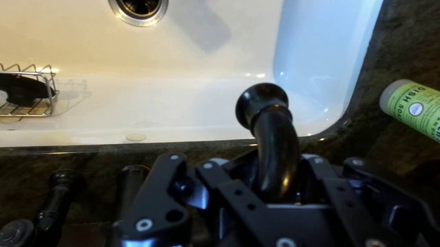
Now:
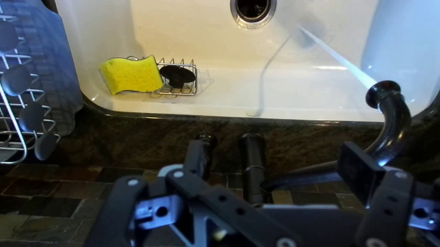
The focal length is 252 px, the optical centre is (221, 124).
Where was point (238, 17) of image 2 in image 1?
[121, 11]
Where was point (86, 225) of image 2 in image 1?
out of view
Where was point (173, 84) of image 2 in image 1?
[16, 101]
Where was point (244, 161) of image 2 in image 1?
[116, 210]
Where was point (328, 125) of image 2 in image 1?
[234, 145]
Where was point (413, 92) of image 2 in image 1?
[325, 101]
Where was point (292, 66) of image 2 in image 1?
[197, 74]
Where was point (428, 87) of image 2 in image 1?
[339, 95]
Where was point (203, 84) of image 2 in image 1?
[72, 100]
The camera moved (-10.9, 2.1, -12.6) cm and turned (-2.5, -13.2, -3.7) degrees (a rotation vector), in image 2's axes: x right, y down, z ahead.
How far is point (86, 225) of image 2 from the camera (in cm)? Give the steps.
Match in image 1: out of view, so can't triangulate
Estimated depth: about 46.5 cm
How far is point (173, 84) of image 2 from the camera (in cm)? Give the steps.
Match in image 1: (16, 101)
Lens distortion: small
With the camera's turn undone = (16, 101) rotated by (2.5, 13.2, 3.7) degrees = (100, 84)
Parallax in x = 100 - 173 = -73 px
Pixels from centre = 100 - 221 = -121 px
Depth = (focal length * move right - pixels from centre * move ahead) / parallax = (252 * (-10.9) - (-121) * (-12.6)) / (-73) = (-2746.8 - 1524.6) / (-73) = -4271.4 / (-73) = 58.5 cm
